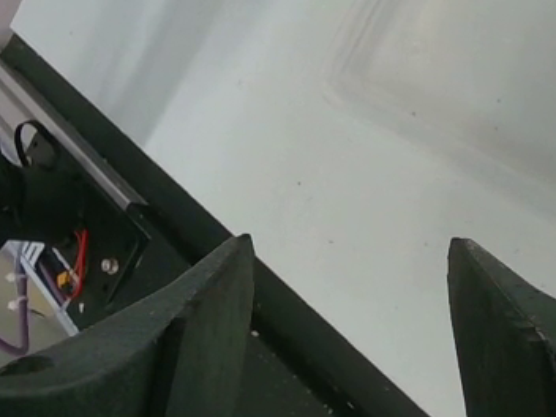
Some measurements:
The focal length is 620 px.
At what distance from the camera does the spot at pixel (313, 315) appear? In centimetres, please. 42.1 centimetres.
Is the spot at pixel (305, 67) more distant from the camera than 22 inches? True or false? False.
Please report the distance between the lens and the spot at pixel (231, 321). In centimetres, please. 12.1 centimetres.
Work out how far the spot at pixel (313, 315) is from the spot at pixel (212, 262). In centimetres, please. 30.4 centimetres.
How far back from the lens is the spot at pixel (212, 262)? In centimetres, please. 12.6 centimetres.
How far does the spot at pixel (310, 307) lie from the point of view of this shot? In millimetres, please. 423 millimetres.
